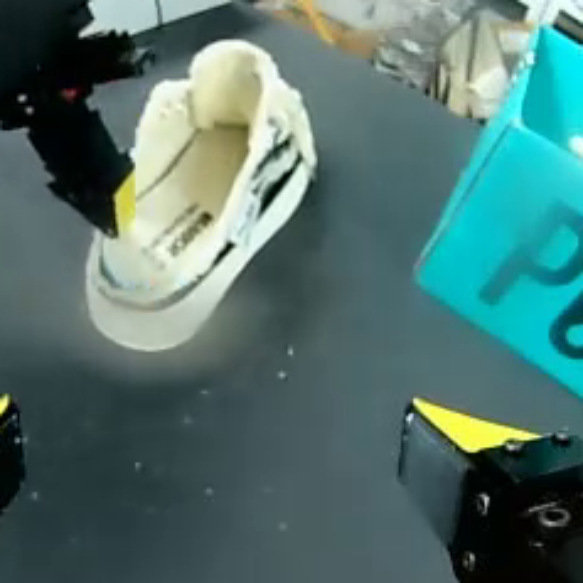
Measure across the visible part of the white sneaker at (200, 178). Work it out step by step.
Actual size ≈ 18.5 cm
Edge pixels: (91, 316), (281, 78)
Size in pixels = √((281 - 91)² + (316 - 78)²) = 305 px
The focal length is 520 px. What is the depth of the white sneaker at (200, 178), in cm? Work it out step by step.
Distance = focal length × actual size / size in pixels = 520 × 18.5 / 305 = 31.5 cm
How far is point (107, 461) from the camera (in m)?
0.257
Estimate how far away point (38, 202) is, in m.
0.376
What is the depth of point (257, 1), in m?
2.335
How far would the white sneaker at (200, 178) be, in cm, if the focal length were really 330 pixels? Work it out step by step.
Distance = focal length × actual size / size in pixels = 330 × 18.5 / 305 = 20.0 cm
